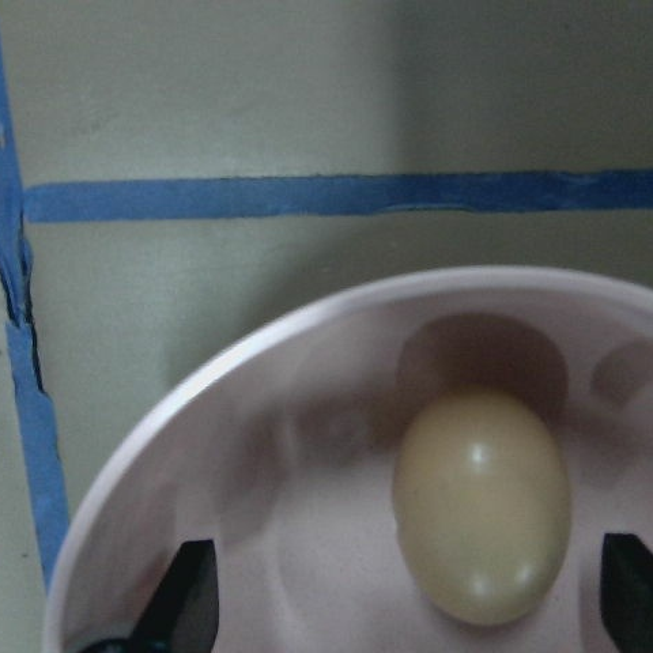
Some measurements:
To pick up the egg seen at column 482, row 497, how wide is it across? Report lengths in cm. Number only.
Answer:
4
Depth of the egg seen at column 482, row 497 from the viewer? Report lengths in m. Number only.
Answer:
0.14
